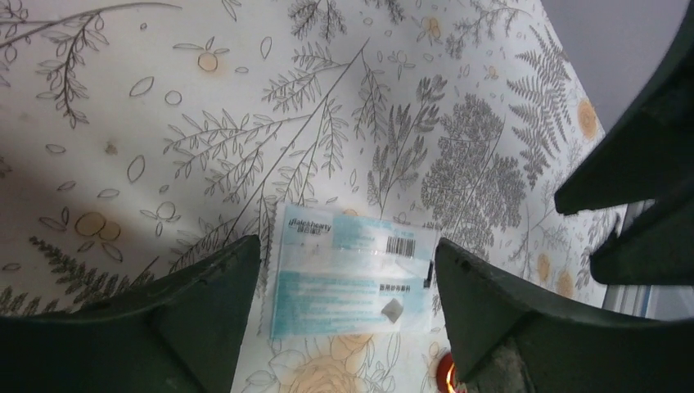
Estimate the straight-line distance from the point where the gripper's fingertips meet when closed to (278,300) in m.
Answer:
0.040

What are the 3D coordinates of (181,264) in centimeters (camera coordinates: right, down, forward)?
(-6.6, 2.5, 13.7)

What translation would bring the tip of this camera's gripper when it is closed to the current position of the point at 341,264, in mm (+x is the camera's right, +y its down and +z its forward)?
(-1, 14, 27)

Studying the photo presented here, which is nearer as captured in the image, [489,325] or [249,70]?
[489,325]

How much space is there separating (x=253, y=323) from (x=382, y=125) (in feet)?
0.406

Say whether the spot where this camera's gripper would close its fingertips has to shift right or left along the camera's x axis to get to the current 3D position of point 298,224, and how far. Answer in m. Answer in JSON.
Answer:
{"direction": "left", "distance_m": 0.021}

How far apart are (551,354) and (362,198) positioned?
13.3 cm

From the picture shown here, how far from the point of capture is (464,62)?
24.9 cm

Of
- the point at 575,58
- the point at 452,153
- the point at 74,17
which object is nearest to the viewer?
the point at 74,17

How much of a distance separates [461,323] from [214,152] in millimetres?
115

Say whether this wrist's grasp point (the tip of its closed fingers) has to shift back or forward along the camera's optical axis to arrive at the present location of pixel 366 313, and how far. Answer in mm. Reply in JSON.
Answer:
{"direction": "forward", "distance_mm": 33}

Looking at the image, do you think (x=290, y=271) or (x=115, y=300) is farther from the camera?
(x=290, y=271)

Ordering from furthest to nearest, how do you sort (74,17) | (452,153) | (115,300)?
(452,153) → (74,17) → (115,300)

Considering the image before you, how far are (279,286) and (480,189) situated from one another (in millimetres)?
160

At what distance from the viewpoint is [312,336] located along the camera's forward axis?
16.5 centimetres

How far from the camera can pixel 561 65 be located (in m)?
0.333

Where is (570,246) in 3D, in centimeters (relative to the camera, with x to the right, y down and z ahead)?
(20.0, 4.1, 31.5)

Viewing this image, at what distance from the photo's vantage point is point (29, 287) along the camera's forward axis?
112 mm

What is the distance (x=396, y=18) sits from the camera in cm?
21.5

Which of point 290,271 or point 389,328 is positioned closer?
point 290,271

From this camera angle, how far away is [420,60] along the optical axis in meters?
0.224

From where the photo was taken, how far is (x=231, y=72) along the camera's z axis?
0.154 metres

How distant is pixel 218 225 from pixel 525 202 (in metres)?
0.235

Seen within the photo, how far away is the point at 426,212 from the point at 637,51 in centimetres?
29.6

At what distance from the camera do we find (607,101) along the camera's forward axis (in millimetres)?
373

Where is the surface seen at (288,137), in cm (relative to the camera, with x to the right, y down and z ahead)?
(-2.9, -3.0, 16.8)

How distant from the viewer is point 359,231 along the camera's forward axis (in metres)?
0.184
